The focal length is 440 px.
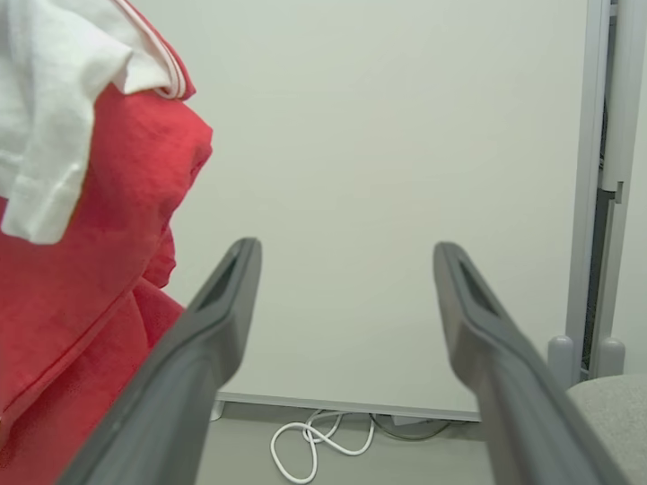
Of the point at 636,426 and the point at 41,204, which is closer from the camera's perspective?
the point at 41,204

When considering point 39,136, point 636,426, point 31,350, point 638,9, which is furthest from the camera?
point 638,9

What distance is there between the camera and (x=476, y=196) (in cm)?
68.7

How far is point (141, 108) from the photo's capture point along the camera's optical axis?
0.505 ft

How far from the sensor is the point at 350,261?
0.775 meters

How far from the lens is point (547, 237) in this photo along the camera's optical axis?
67.7cm

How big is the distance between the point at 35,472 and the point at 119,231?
0.351 feet

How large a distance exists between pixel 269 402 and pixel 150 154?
834mm

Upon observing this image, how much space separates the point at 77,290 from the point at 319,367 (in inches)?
28.96

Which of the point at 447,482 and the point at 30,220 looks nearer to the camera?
the point at 30,220

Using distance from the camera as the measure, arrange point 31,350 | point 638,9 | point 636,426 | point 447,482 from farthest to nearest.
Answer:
point 447,482
point 638,9
point 636,426
point 31,350

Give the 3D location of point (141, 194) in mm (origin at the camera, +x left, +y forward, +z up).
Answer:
(60, 148, 16)

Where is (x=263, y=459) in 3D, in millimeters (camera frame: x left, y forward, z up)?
(115, 846, -412)

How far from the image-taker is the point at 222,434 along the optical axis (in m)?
0.925

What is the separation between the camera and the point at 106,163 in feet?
0.485

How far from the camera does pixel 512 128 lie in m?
0.643

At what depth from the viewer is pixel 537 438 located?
0.195ft

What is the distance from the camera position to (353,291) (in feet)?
2.593

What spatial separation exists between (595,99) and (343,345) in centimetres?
58.2

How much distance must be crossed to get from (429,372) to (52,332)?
2.404 feet

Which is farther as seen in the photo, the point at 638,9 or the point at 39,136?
the point at 638,9

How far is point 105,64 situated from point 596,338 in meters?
0.808

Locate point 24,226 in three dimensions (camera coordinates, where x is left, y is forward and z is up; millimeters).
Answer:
(80, 120, 4)
